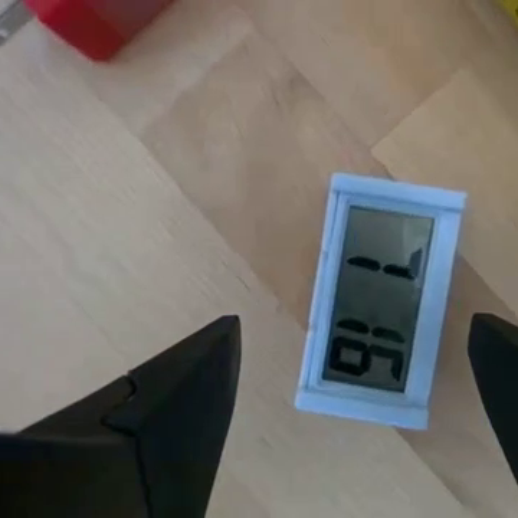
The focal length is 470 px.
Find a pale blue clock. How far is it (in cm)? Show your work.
Location: (380, 300)
Opposite edges: (359, 419), (399, 182)
Apparent span = √((399 - 359)² + (419 - 182)²) = 240 px
True span ≈ 6.1 cm
Distance from the camera = focal length × true span / apparent span = 470 × 6.1 / 240 = 11.9 cm
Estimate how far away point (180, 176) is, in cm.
13.5
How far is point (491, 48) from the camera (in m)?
0.130
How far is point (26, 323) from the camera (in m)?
0.139
